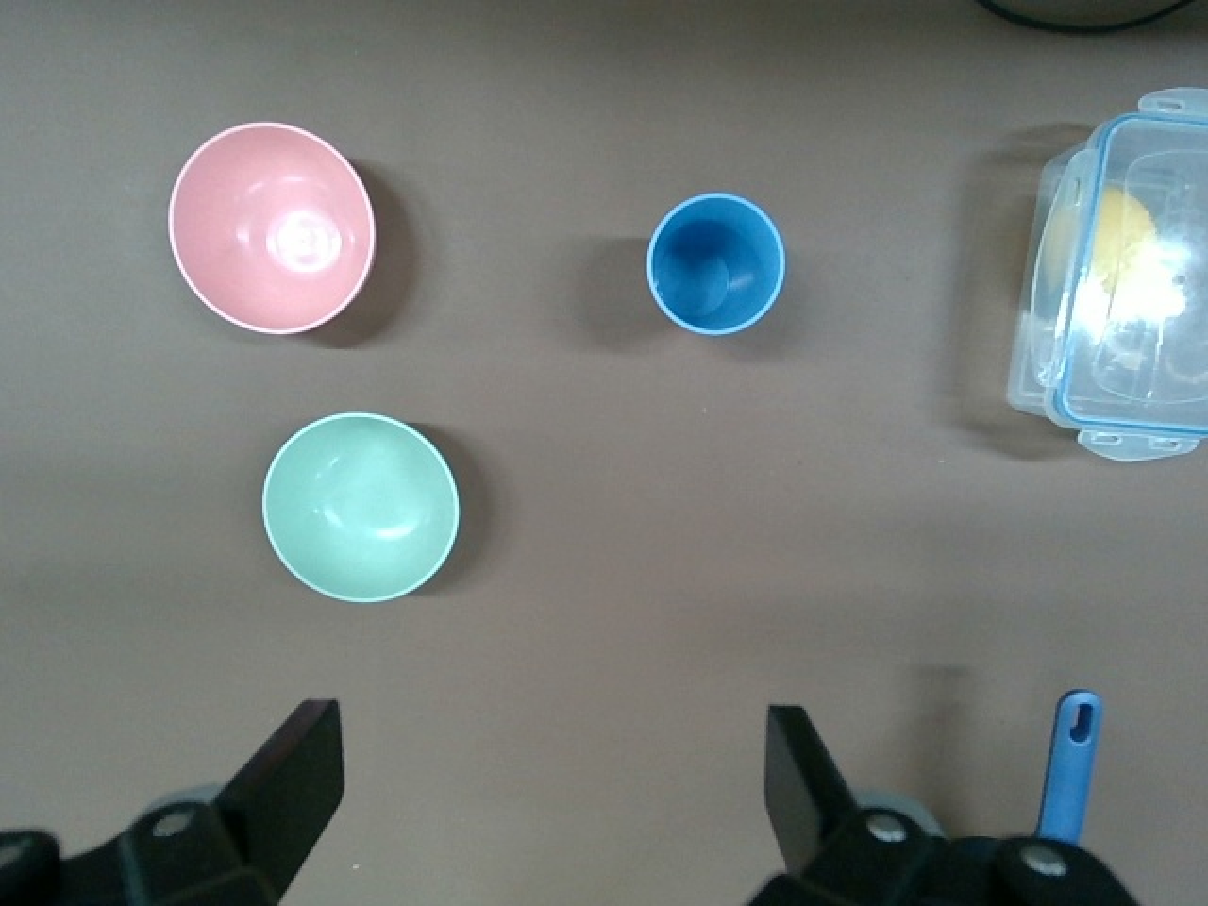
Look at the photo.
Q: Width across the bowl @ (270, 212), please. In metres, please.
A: 0.134 metres
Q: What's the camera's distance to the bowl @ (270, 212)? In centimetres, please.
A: 51.8 centimetres
